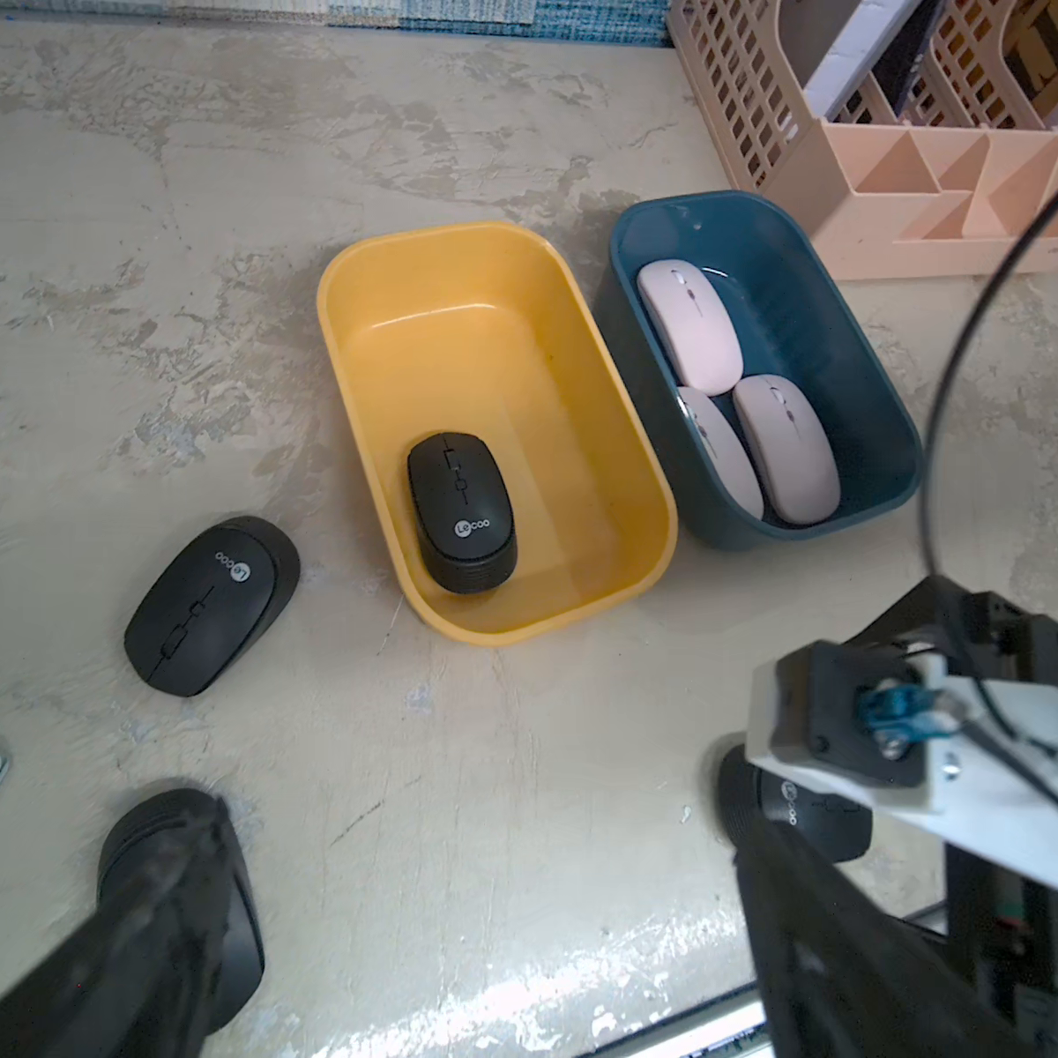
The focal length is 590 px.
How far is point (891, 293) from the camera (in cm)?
53.0
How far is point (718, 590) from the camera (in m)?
0.394
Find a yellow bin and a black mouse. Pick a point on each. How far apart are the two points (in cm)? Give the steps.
Yellow bin: at (464, 339), depth ≈ 42.0 cm
Black mouse: at (222, 592), depth ≈ 30.7 cm
Offset in the image plane ≈ 19.4 cm
Depth offset = 42.0 − 30.7 = 11.3 cm
Distance = √(offset in the image plane² + depth offset²) = √(19.4² + 11.3²) = 22.5 cm
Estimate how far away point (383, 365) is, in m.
0.398
